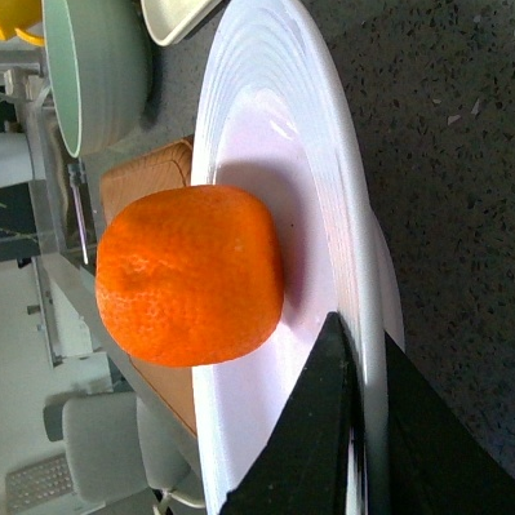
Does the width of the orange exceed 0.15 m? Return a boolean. False
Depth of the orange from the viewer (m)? Approximately 0.159 m.
